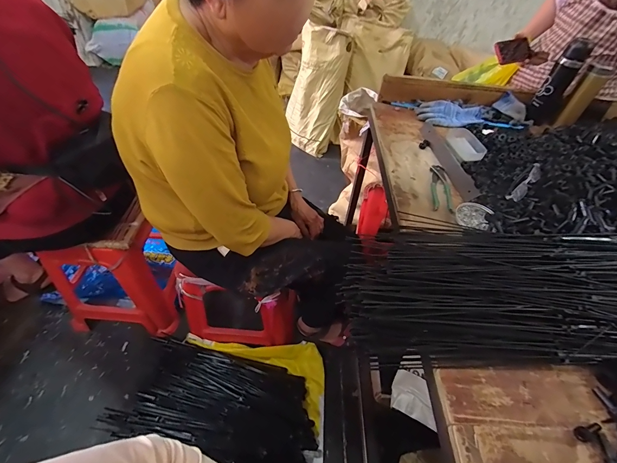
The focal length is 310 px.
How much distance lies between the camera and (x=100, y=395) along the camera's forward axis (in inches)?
41.32

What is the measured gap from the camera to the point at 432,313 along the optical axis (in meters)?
0.477

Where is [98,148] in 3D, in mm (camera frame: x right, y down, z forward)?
(-500, -197, 740)

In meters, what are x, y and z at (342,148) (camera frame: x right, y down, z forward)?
(0.146, -0.352, 1.314)

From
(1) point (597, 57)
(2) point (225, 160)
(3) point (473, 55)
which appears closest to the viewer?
(2) point (225, 160)

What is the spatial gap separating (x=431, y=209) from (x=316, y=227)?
1.051ft

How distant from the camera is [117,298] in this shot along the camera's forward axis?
1.249 meters

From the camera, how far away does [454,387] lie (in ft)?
1.464

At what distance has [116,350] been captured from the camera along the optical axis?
3.713 feet

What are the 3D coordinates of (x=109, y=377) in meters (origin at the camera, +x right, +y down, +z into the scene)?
(-0.697, 0.509, 1.088)

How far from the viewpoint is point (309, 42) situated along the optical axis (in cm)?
160.6

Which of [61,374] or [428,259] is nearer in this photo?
[428,259]

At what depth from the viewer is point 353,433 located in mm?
1009

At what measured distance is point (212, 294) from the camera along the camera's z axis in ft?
4.159

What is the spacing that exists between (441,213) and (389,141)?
0.916 ft

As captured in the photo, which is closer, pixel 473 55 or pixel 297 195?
pixel 297 195

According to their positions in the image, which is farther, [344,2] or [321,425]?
[344,2]

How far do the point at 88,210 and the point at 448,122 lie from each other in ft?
3.296

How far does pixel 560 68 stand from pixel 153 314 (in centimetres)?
148.0

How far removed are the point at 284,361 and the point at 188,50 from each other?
1.013 metres

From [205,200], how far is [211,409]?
2.447ft

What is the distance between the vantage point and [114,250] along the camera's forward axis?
2.941ft

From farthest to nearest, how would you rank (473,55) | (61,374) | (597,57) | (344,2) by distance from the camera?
(473,55), (344,2), (61,374), (597,57)
